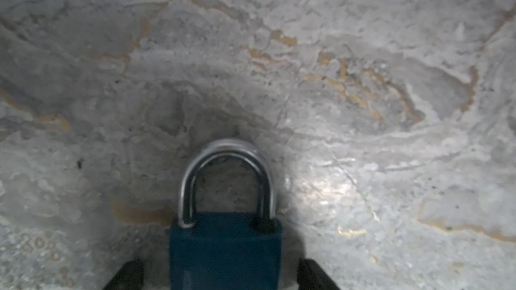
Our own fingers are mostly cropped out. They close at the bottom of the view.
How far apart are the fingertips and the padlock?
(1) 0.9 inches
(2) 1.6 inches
1
